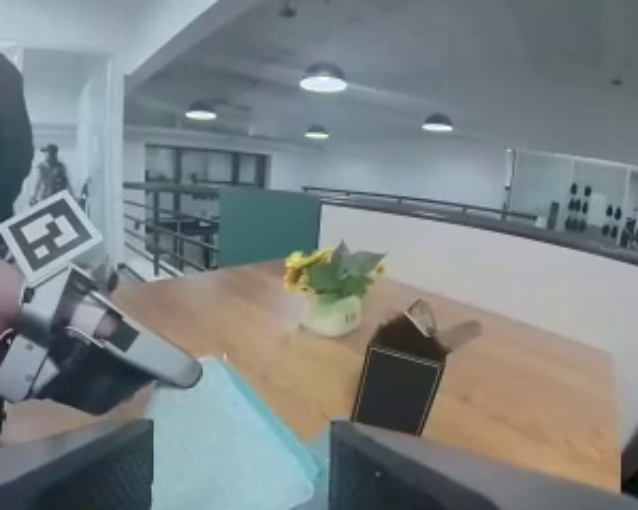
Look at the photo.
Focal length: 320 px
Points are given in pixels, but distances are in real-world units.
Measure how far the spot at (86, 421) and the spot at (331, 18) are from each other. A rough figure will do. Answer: 4.2m.
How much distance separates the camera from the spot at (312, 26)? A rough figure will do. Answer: 3.4m.
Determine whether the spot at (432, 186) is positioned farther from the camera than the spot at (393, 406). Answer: Yes.
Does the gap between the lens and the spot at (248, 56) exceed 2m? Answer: Yes.
